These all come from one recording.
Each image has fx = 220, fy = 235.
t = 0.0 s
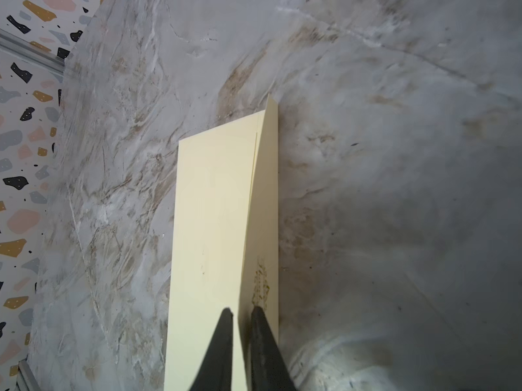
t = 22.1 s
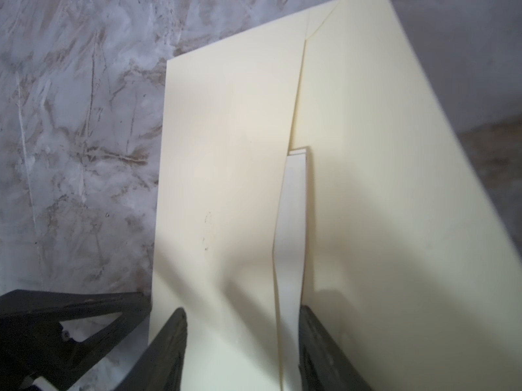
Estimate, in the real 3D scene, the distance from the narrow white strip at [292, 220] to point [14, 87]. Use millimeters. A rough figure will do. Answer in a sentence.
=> It comes to 392 millimeters.
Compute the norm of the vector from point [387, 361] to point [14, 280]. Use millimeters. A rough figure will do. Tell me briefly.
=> Roughly 344 millimeters in a straight line.
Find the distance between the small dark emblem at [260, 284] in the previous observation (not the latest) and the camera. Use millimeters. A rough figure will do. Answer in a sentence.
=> Its depth is about 112 millimeters.
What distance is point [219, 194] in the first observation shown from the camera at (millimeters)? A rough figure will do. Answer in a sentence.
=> Its depth is about 167 millimeters.
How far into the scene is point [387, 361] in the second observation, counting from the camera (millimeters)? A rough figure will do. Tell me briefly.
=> Maybe 88 millimeters.
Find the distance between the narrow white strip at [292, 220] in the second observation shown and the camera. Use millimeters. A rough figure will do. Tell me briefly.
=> Depth: 105 millimeters.
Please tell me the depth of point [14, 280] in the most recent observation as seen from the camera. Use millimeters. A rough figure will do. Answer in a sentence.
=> It's roughly 217 millimeters from the lens.
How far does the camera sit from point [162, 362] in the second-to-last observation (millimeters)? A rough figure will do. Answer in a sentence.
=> The depth is 190 millimeters.
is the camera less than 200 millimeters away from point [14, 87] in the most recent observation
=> no
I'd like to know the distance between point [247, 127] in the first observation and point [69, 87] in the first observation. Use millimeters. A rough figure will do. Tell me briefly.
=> Close to 605 millimeters.
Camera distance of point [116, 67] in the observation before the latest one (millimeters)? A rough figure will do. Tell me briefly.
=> 335 millimeters, roughly.
